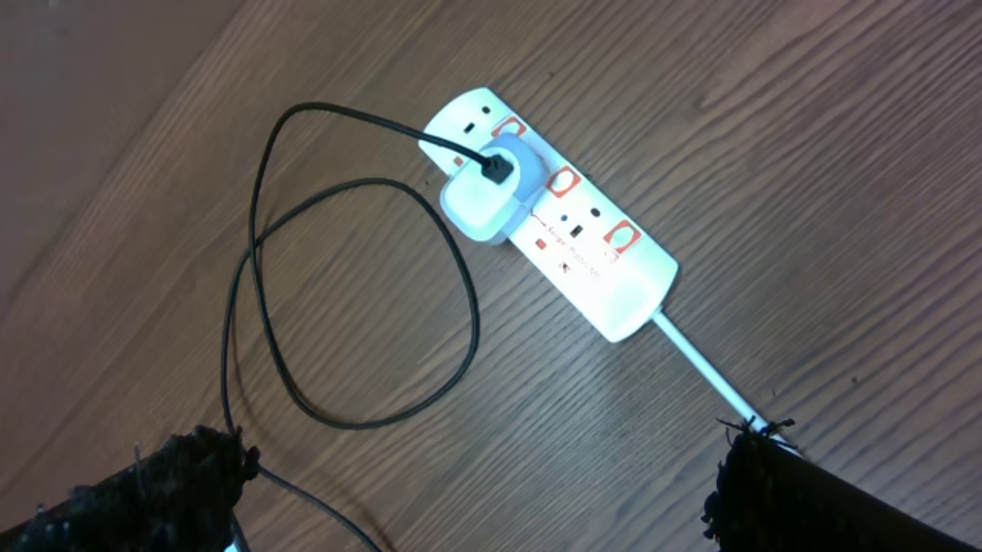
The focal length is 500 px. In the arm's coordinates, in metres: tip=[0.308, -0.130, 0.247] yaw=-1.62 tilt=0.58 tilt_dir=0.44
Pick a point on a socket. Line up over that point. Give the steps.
Socket: pixel (560, 230)
Spot straight below the gripper: (599, 352)
Error right in the image ~ -0.022 m
Error up in the image ~ 0.080 m
Image right, in the arm's axes = (cos(yaw), sin(yaw)) = (cos(-1.62), sin(-1.62)) = (-0.049, -0.999)
Image up, in the arm's axes = (-sin(yaw), cos(yaw)) = (0.999, -0.049)
Move = error right * image right + error up * image up = -0.022 * (-0.049, -0.999) + 0.080 * (0.999, -0.049) = (0.081, 0.018) m
New position = tip + move = (0.308, -0.130) + (0.081, 0.018) = (0.389, -0.112) m
Distance to move = sqrt(0.081**2 + 0.018**2) = 0.083 m
Lined up before moving (within 0.02 m)? 0.083 >= 0.02, so no
